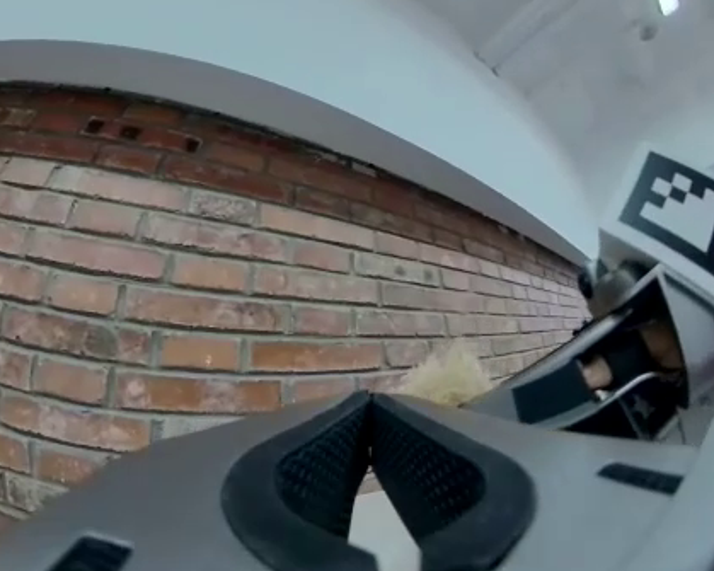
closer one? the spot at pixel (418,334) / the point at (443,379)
The point at (443,379).

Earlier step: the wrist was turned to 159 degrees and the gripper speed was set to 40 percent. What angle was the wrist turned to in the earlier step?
159 degrees

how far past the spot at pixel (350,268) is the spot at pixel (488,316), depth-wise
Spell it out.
Twenty centimetres.

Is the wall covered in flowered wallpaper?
No, the wall is bare brick.

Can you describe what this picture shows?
A gripper with dark fingers is in front of a brick wall, with a pale, fluffy item beyond it and a second device bearing a black-and-white square marker on the right.

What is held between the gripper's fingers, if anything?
Nothing that can be seen

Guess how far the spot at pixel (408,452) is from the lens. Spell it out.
Eight centimetres.

